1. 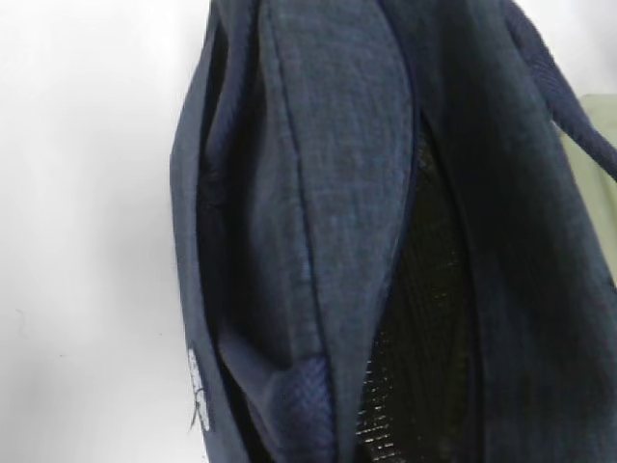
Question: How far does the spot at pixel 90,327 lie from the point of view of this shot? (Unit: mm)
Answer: 291

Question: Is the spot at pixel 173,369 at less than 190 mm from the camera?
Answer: no

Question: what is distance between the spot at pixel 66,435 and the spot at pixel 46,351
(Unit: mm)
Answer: 49

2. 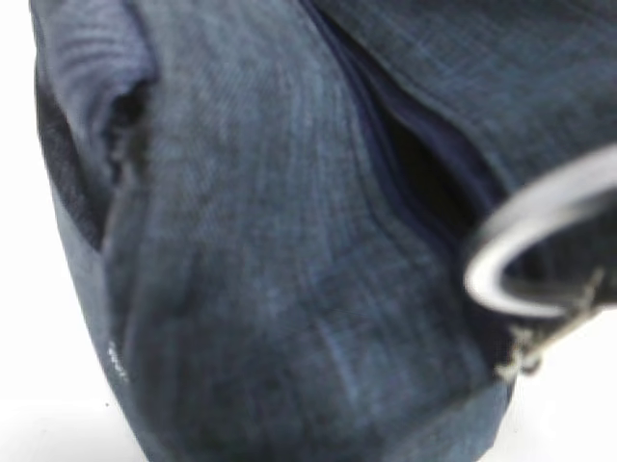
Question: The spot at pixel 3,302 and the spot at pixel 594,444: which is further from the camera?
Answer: spot at pixel 3,302

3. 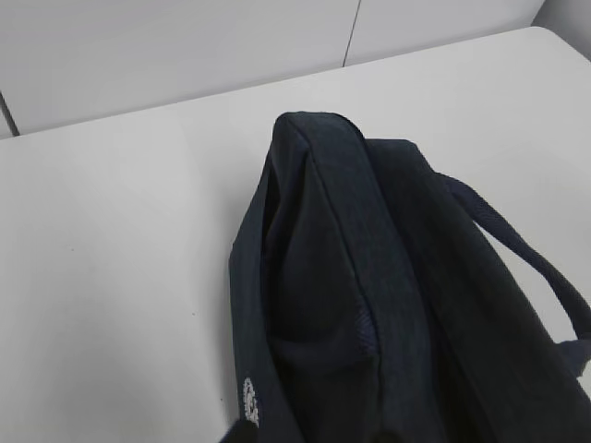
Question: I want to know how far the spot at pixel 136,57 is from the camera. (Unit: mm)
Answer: 468

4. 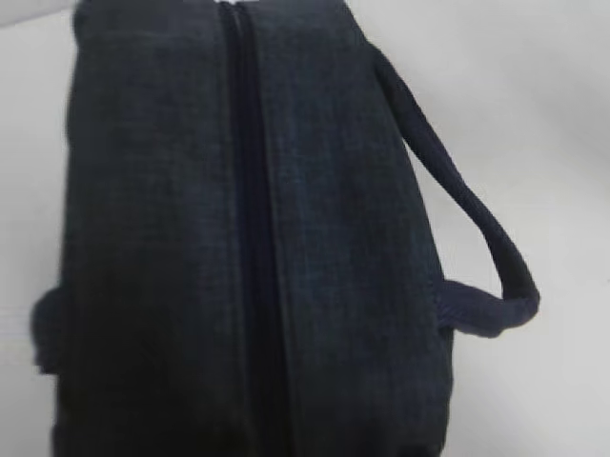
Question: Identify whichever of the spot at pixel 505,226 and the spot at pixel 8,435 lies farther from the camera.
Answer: spot at pixel 505,226

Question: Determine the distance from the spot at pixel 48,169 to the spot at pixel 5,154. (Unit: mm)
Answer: 37

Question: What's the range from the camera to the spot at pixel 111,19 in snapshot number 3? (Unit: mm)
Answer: 423

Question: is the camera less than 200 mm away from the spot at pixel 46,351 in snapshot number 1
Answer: no

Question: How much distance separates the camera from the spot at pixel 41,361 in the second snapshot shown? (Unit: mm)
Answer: 243

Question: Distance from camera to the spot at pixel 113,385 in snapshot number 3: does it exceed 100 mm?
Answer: yes

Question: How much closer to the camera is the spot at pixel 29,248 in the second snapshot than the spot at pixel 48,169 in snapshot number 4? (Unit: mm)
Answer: 87

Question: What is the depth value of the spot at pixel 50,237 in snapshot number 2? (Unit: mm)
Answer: 282

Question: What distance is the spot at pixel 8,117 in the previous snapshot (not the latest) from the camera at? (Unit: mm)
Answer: 455

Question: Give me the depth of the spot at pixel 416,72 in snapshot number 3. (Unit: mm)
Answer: 606

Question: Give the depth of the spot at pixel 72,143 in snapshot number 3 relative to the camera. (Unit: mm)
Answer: 476

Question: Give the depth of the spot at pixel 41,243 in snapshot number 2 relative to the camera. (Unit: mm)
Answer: 281

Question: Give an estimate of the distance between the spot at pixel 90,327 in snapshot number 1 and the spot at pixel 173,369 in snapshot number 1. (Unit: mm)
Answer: 56

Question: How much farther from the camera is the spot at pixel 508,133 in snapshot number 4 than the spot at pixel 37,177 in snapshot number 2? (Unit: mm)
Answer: 114

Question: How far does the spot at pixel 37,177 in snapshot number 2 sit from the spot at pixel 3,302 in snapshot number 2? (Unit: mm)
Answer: 87

